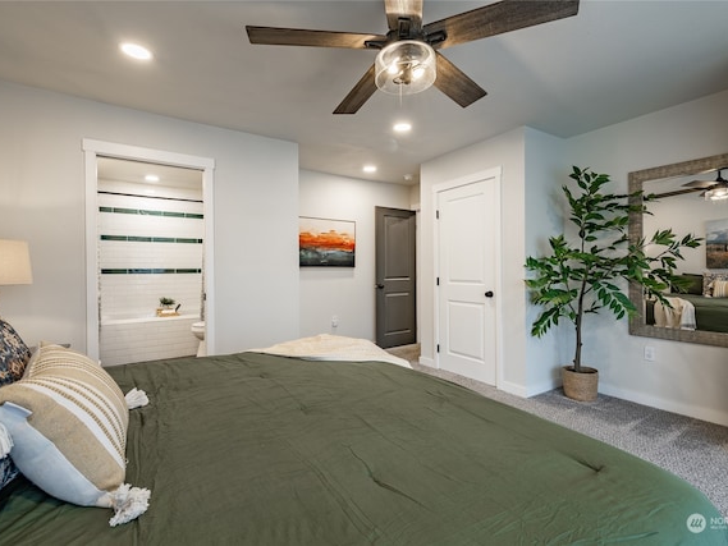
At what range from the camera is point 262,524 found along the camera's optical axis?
0.70 metres

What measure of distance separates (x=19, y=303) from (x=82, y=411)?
8.20 ft

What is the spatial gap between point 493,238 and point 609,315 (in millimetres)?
1292

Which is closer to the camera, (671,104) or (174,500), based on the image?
(174,500)

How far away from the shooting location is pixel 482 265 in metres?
3.67

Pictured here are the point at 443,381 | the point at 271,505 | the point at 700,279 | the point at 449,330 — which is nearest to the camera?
the point at 271,505

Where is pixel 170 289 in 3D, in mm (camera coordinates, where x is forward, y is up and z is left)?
(5284, -239, 2797)

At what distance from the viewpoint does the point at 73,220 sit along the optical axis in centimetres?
278

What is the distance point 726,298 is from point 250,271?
393cm

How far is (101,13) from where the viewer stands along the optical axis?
189 centimetres

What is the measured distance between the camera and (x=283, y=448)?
3.24 ft

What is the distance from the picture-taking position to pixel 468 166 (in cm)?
380

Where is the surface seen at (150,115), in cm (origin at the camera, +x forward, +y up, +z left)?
(306, 132, 179)

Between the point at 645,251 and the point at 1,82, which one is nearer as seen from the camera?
the point at 1,82

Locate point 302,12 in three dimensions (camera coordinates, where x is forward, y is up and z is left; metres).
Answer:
(1.88, 1.36, 0.32)

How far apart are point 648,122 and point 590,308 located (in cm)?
173

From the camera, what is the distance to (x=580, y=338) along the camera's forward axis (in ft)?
10.7

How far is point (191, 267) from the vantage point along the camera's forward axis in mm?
5439

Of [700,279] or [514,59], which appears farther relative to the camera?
[700,279]

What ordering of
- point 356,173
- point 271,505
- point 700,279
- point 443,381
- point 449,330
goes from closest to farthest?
point 271,505, point 443,381, point 700,279, point 449,330, point 356,173

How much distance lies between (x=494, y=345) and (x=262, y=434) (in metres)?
2.96

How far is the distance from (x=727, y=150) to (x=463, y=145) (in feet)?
6.79

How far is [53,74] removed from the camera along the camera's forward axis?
2.47m
